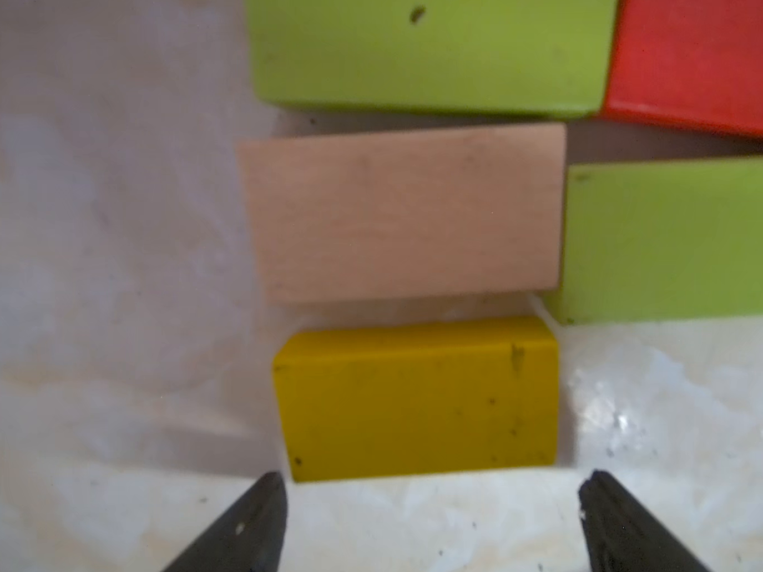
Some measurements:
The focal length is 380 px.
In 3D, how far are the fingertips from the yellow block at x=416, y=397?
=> 3.1cm.
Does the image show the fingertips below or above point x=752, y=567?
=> Above.
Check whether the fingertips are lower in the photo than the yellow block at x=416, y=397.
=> Yes.
